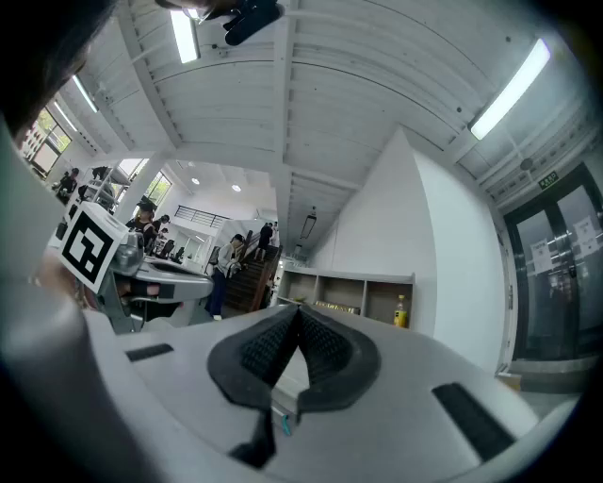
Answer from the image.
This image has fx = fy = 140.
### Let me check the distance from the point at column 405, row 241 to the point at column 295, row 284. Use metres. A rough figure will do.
approx. 0.90 m

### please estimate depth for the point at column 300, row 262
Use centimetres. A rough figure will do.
approx. 536 cm

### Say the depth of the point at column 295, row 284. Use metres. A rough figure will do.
approx. 1.13 m

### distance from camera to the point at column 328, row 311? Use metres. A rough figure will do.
approx. 0.10 m

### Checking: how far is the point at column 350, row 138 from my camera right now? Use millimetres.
approx. 1474 mm

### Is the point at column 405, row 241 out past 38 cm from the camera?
yes

